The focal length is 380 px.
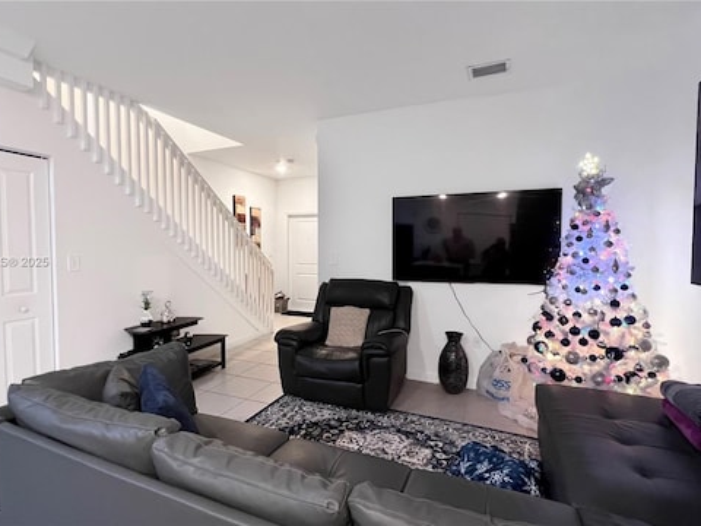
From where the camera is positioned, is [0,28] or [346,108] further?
[346,108]

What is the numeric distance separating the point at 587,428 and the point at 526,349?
1.53 meters

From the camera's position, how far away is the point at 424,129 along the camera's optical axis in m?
3.54

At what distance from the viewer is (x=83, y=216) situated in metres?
2.93

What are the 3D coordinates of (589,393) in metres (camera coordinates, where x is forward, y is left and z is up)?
(2.08, -1.25, -0.69)

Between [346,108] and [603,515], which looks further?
[346,108]

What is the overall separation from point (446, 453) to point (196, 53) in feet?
9.93

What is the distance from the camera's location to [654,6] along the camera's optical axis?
2.23 meters

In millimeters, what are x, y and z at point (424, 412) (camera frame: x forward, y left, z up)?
(2935, -552, -1140)

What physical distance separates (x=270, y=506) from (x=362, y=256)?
3.03m

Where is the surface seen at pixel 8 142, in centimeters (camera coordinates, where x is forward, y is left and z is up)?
(241, 230, 81)

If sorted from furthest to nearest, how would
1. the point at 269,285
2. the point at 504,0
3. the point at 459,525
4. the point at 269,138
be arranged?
the point at 269,285 > the point at 269,138 > the point at 504,0 > the point at 459,525

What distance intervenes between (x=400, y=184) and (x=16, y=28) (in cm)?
297

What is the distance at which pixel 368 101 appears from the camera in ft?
11.2

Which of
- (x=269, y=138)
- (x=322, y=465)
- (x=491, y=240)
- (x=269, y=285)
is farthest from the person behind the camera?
(x=269, y=285)

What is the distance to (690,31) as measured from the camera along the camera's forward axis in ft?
8.08

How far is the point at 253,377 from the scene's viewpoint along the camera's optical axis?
369 cm

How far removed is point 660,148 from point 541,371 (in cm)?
178

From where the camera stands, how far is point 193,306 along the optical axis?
4.09m

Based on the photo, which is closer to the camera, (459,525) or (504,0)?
(459,525)

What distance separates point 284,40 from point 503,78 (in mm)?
1712

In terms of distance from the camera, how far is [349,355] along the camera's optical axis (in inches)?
115

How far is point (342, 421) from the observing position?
2.72 metres
